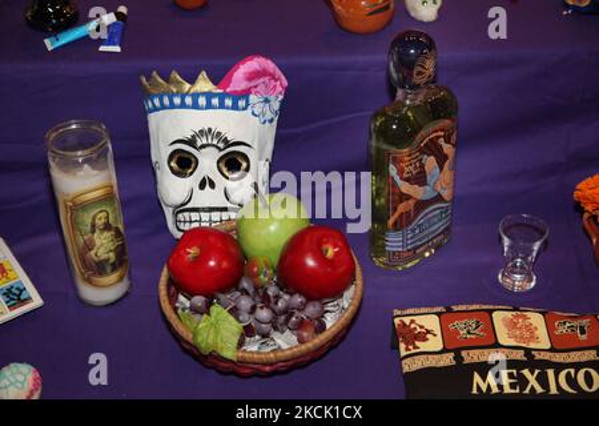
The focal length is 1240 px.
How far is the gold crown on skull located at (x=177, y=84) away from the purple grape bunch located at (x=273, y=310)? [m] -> Approximately 0.26 meters.
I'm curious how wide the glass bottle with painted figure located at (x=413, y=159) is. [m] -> 0.09 meters, roughly.
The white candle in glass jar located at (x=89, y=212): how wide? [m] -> Close to 0.06 meters.
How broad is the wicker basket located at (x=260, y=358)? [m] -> Close to 0.16 meters.
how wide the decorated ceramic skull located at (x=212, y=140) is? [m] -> Around 0.14 meters across.
